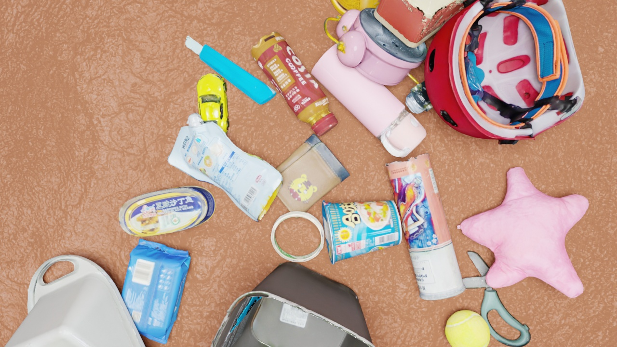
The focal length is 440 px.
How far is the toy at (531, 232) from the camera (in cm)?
66.9
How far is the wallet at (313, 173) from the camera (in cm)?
71.6
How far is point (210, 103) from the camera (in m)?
0.71
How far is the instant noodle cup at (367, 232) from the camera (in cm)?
68.2
